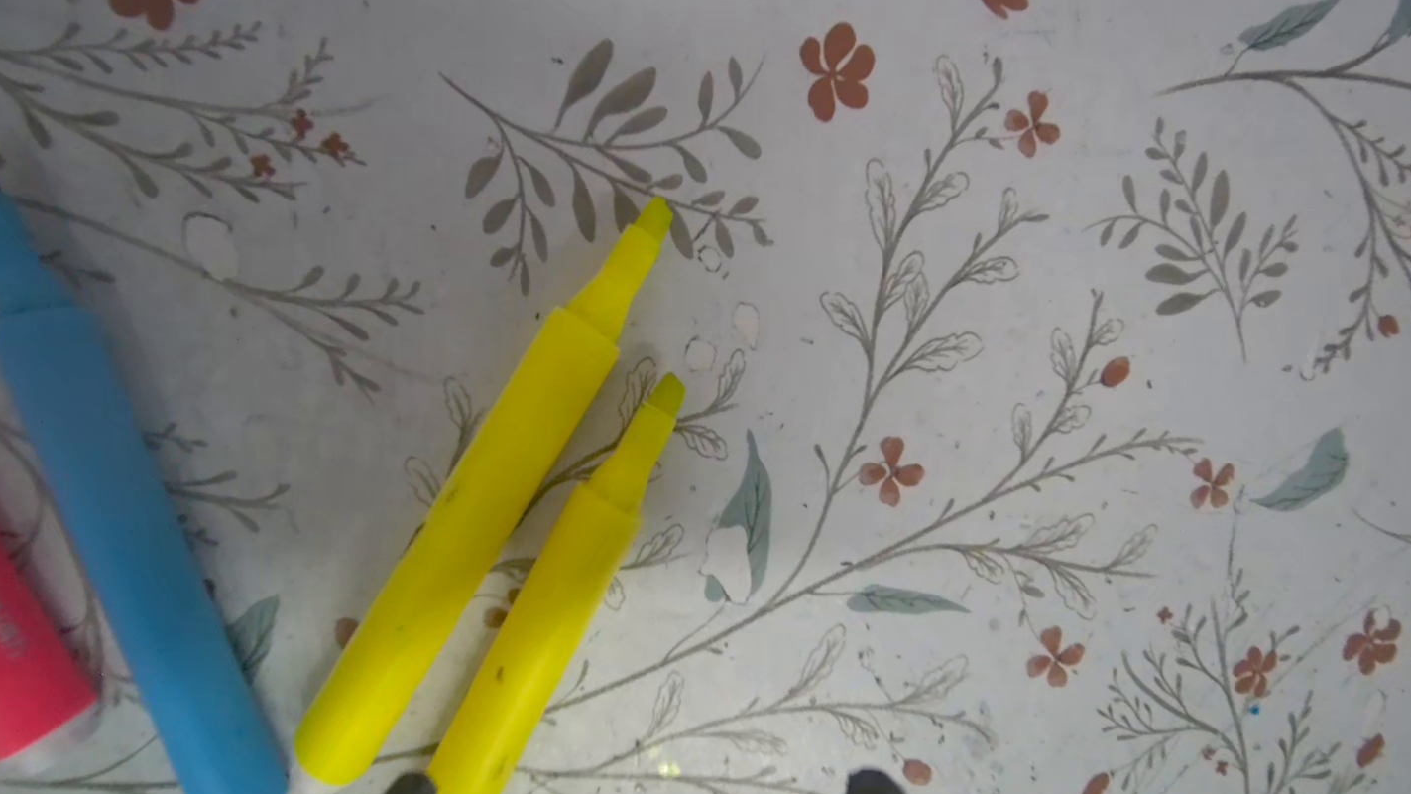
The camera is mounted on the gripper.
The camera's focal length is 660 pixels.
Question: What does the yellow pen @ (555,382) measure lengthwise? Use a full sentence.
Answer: Measured end to end, the yellow pen @ (555,382) is approximately 12.1 centimetres.

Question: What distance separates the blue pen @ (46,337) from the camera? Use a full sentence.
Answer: Along the camera's viewing axis, the blue pen @ (46,337) is 11.1 centimetres out.

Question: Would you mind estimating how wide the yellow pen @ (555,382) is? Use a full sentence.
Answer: The real width of the yellow pen @ (555,382) is roughly 1.5 centimetres.

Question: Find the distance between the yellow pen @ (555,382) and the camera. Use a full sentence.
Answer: The distance from the camera to the yellow pen @ (555,382) is 12.5 centimetres.

